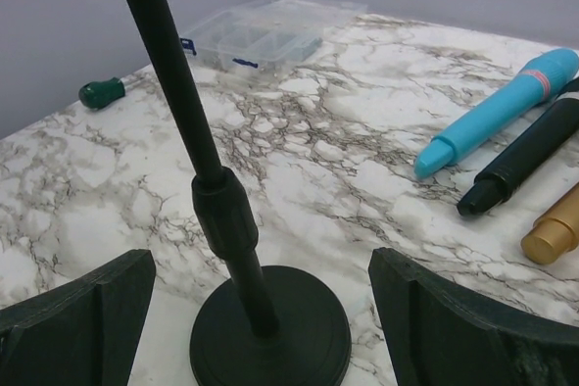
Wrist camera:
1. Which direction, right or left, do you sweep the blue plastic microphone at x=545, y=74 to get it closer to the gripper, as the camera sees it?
Left.
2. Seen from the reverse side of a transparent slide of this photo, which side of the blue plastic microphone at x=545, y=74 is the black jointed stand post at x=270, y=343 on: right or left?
Right.
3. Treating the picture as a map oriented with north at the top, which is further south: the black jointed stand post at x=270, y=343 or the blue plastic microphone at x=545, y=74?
The black jointed stand post.
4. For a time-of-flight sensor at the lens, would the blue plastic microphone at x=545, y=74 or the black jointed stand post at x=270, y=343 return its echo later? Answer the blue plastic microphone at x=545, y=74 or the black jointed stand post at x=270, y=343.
The blue plastic microphone.
